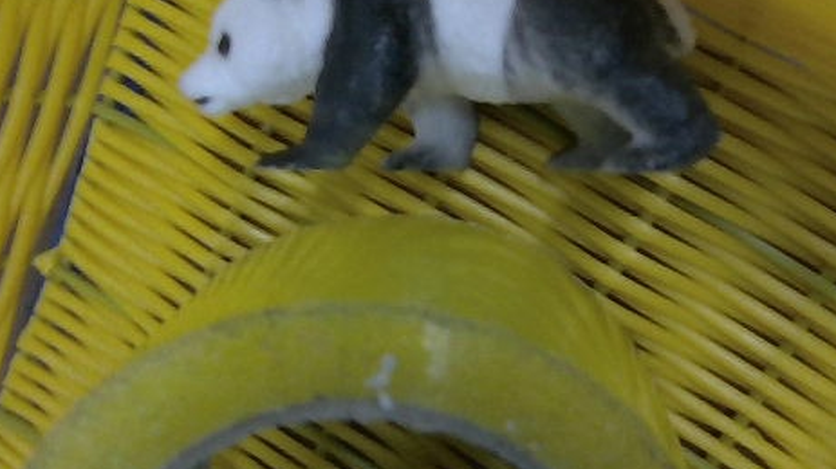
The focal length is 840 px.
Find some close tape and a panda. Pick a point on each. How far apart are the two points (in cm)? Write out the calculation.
Close tape: at (437, 327), depth ≈ 11.3 cm
Panda: at (490, 4), depth ≈ 13.1 cm
Offset across the image ≈ 4.7 cm
Depth offset = 13.1 - 11.3 = 1.8 cm
Straight-line distance = sqrt(offset across the image^2 + depth offset^2) = sqrt(4.7^2 + 1.8^2) = 5.0 cm
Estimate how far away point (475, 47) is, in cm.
13.3
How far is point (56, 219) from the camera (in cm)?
19.1
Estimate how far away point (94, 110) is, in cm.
18.3
